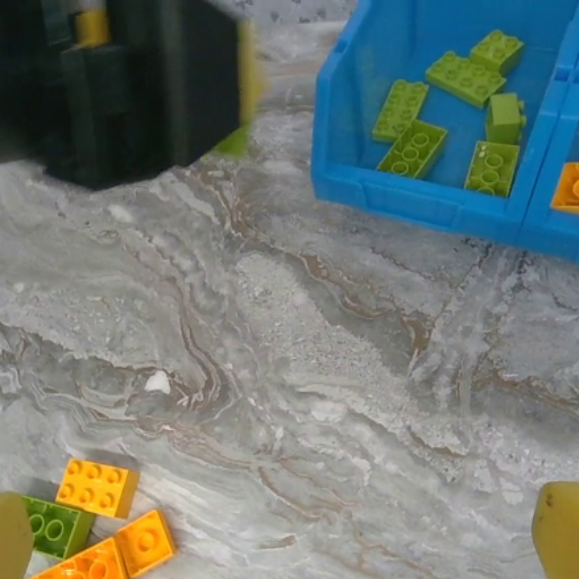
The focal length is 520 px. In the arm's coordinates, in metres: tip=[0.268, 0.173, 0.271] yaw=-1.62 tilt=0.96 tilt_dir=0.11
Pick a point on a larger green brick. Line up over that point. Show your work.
Larger green brick: at (61, 528)
Where the gripper would land: (376, 568)
Gap right in the image ≈ -0.210 m
Gap up in the image ≈ 0.030 m
Image right, in the arm's axes = (cos(yaw), sin(yaw)) = (cos(-1.62), sin(-1.62)) = (-0.049, -0.999)
Image up, in the arm's axes = (-sin(yaw), cos(yaw)) = (0.999, -0.049)
Move = gap right * image right + gap up * image up = -0.210 * (-0.049, -0.999) + 0.030 * (0.999, -0.049) = (0.040, 0.208) m
Goal = tip + move = (0.268, 0.173) + (0.040, 0.208) = (0.308, 0.381) m
Length of the move = sqrt(0.040^2 + 0.208^2) = 0.212 m
Lined up already (within 0.02 m)? 0.212 >= 0.02, so no
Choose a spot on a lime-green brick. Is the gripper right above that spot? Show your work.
Lime-green brick: at (489, 174)
Where the gripper would land: (376, 568)
Gap right in the image ≈ 0.116 m
Gap up in the image ≈ 0.265 m
Image right, in the arm's axes = (cos(yaw), sin(yaw)) = (cos(-1.62), sin(-1.62)) = (-0.049, -0.999)
Image up, in the arm's axes = (-sin(yaw), cos(yaw)) = (0.999, -0.049)
Move = gap right * image right + gap up * image up = 0.116 * (-0.049, -0.999) + 0.265 * (0.999, -0.049) = (0.259, -0.129) m
Goal = tip + move = (0.268, 0.173) + (0.259, -0.129) = (0.527, 0.044) m
Length of the move = sqrt(0.259^2 + (-0.129)^2) = 0.289 m
Lined up (within 0.02 m)? 0.289 >= 0.02, so no
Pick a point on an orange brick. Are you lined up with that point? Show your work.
Orange brick: at (99, 488)
Where the gripper would land: (376, 568)
Gap right in the image ≈ -0.180 m
Gap up in the image ≈ 0.054 m
Image right, in the arm's axes = (cos(yaw), sin(yaw)) = (cos(-1.62), sin(-1.62)) = (-0.049, -0.999)
Image up, in the arm's axes = (-sin(yaw), cos(yaw)) = (0.999, -0.049)
Move = gap right * image right + gap up * image up = -0.180 * (-0.049, -0.999) + 0.054 * (0.999, -0.049) = (0.063, 0.177) m
Goal = tip + move = (0.268, 0.173) + (0.063, 0.177) = (0.331, 0.350) m
Length of the move = sqrt(0.063^2 + 0.177^2) = 0.188 m
Lined up (within 0.02 m)? 0.188 >= 0.02, so no
